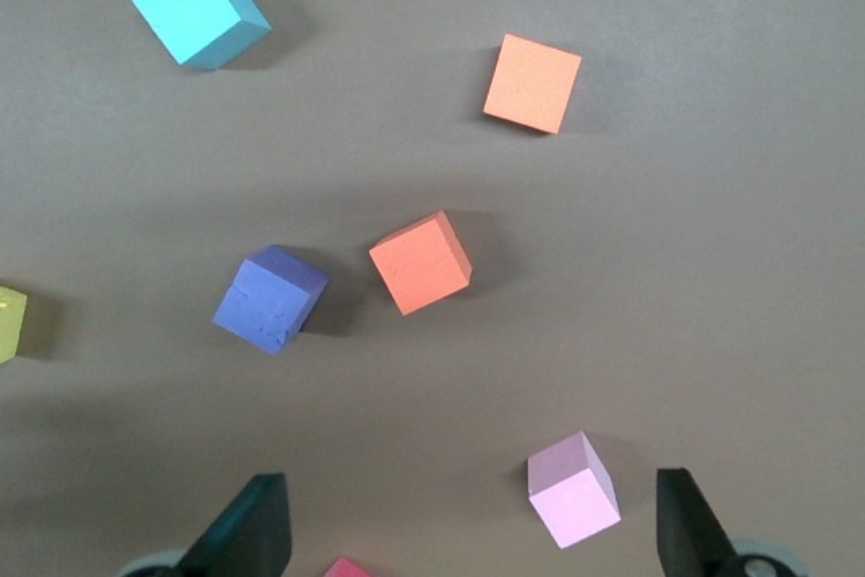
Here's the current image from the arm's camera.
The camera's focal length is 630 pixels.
Q: Which answer, left or right, is the true side of the gripper where the purple block seen at (276, 289) sits in the camera view?
(1) right (2) left
A: 2
Q: If a cloth were dragged sideways across the view toward the right, which would be the final one it met, the orange block seen at (535, 73) or the purple block seen at (276, 289)?
(1) the purple block (2) the orange block
A: 2
Q: To slide the pink block seen at (567, 478) to the horizontal centre of the photo, which way should it move, left or right?
(1) left (2) right
A: 1
Q: If this picture were projected onto a screen, which side would the pink block seen at (567, 478) be on for the audience in front: left or right?
(1) left (2) right
A: 2
